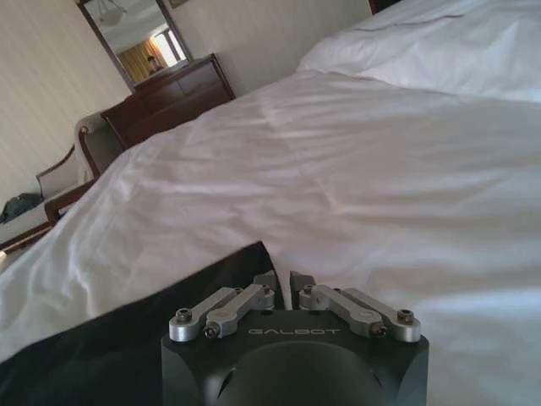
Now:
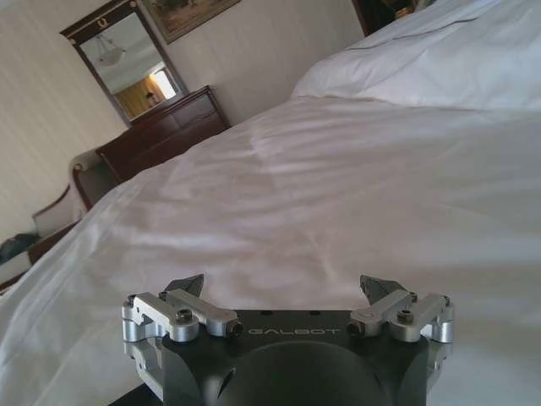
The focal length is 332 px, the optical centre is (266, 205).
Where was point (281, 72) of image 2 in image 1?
[286, 43]
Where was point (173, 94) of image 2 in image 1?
[175, 59]
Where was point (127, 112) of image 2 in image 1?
[130, 76]
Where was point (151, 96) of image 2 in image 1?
[152, 59]
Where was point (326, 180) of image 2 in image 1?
[331, 144]
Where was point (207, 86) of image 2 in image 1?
[212, 54]
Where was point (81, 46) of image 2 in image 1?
[85, 5]
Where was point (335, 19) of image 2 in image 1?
out of view
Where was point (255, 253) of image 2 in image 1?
[276, 194]
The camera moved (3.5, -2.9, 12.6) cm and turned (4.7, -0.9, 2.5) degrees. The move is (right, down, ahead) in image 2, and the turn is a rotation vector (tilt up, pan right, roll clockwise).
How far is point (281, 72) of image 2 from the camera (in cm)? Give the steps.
Same point in image 1: (286, 43)
Lens distortion: small
With the camera's turn undone = (286, 43) rotated by (-4.7, 0.9, -2.5) degrees = (284, 75)
Parallax in x = 284 - 281 = 3 px, too small to triangulate
Estimated depth ~ 328.4 cm
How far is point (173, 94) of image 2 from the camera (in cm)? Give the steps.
Same point in image 1: (175, 59)
Lens distortion: small
With the camera's turn undone = (175, 59) rotated by (-4.7, 0.9, -2.5) degrees = (178, 95)
Parallax in x = 178 - 173 = 5 px, too small to triangulate
Estimated depth ~ 323.1 cm
